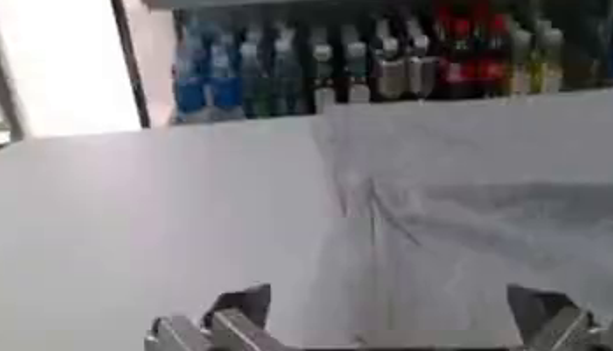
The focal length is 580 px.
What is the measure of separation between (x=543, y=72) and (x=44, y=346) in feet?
3.89

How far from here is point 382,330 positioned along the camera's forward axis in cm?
26.6

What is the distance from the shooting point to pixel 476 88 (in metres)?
1.25

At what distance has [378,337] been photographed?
0.26 meters

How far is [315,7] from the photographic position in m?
1.35

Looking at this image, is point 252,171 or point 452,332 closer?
point 452,332

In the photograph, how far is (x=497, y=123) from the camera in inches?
16.70

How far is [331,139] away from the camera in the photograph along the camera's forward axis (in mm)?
422

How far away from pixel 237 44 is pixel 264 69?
134mm

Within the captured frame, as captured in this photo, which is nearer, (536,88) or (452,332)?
(452,332)

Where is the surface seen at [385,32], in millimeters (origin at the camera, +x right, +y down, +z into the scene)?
(177, -317, 1262)

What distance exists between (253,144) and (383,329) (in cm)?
19.7

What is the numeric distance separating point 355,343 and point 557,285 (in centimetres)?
10.6

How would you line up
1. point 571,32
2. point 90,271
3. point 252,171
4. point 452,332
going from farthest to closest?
point 571,32, point 252,171, point 90,271, point 452,332

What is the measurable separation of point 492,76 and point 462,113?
0.85 meters

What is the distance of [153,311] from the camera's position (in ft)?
0.96

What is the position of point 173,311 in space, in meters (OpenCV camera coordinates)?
(-0.064, 0.066, 0.291)

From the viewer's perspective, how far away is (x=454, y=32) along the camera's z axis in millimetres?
1193

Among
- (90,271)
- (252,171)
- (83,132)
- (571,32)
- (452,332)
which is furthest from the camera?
(83,132)

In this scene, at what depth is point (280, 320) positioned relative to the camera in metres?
0.28

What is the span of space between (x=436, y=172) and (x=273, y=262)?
12.9 centimetres

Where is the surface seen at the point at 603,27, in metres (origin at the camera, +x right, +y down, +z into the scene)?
(0.590, -0.295, 1.092)

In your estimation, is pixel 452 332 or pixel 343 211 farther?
pixel 343 211
